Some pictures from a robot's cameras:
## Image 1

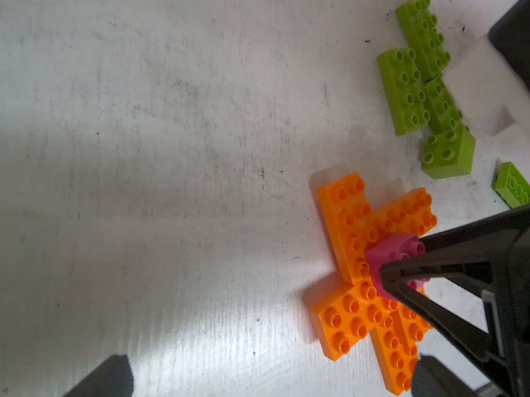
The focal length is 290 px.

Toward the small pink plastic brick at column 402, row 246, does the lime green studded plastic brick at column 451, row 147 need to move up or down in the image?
Down

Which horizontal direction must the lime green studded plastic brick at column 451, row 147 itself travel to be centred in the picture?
Left

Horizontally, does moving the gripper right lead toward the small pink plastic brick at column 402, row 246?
Yes

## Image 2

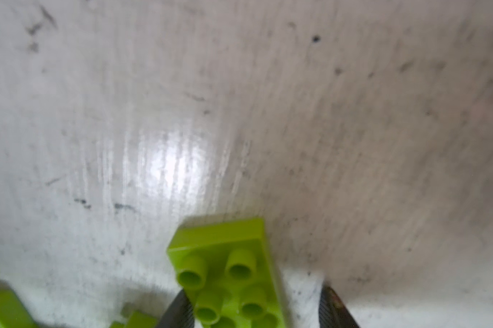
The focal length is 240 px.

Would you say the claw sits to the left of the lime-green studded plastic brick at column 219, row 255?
No

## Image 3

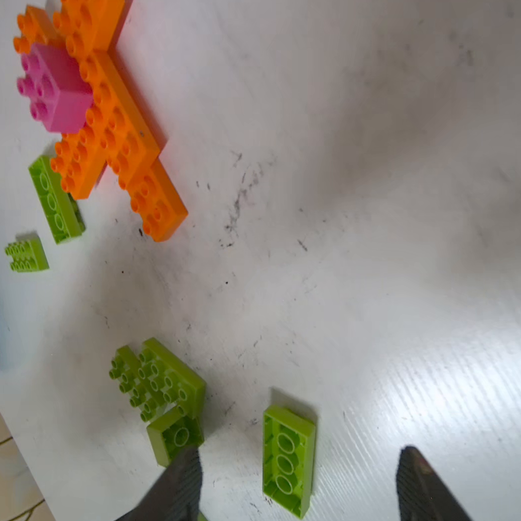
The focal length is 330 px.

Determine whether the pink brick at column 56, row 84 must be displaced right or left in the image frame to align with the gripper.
Right

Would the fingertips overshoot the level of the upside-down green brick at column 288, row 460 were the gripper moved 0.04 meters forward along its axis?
No

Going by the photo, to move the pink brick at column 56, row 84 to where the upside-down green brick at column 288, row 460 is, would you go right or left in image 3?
Right

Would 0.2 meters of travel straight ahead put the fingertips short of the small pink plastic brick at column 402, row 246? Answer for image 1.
No

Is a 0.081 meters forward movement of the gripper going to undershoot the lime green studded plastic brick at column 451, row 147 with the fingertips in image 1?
Yes

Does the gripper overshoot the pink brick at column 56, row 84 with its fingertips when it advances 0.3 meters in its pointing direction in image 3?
Yes

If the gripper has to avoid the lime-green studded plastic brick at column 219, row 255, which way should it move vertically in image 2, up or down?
Down

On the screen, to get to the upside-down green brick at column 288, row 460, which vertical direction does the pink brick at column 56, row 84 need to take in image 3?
Down

